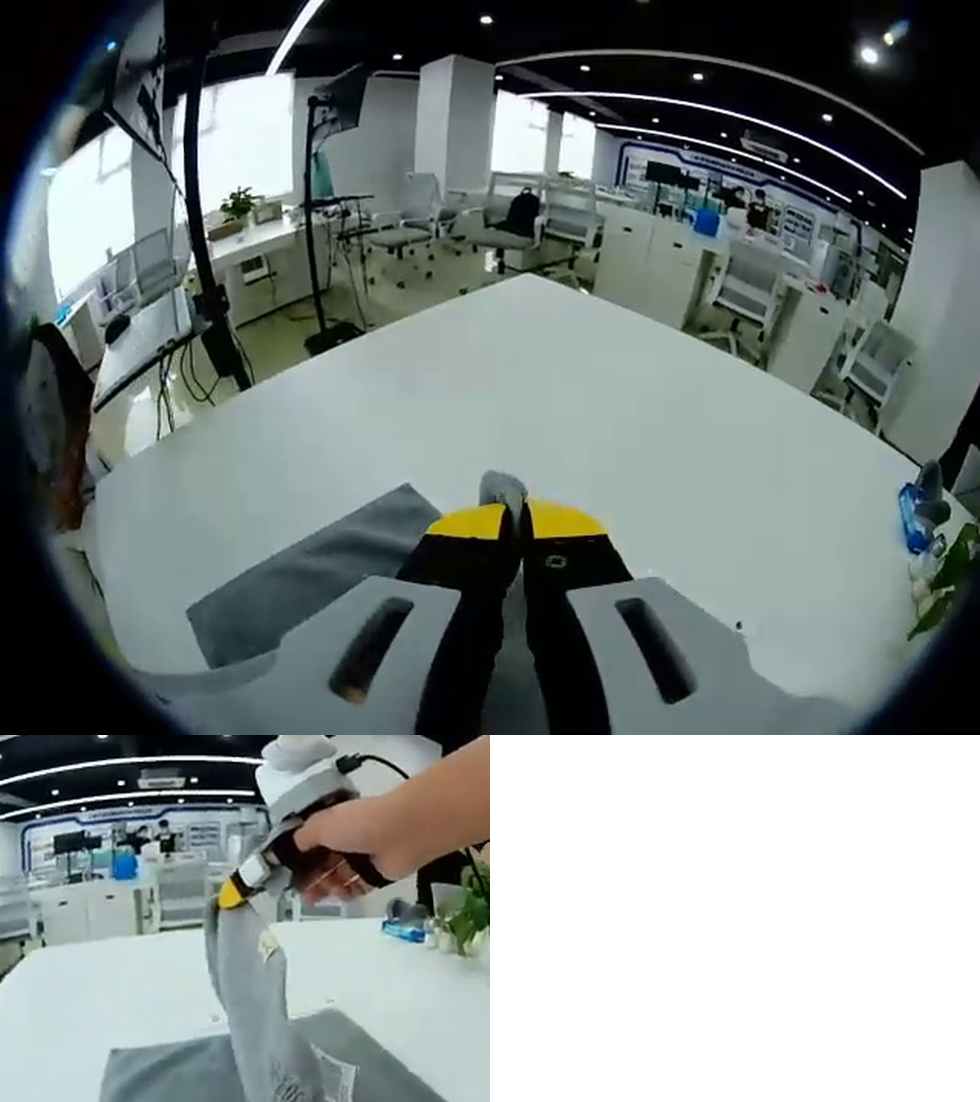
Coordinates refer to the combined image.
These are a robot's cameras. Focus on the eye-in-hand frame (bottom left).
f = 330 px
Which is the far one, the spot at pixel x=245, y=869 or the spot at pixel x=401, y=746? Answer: The spot at pixel x=401, y=746.
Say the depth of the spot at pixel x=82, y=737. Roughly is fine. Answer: 3.9 meters.
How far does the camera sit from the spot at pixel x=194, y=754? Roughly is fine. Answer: 5.1 meters.
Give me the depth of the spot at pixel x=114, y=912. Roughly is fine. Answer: 2.5 meters.
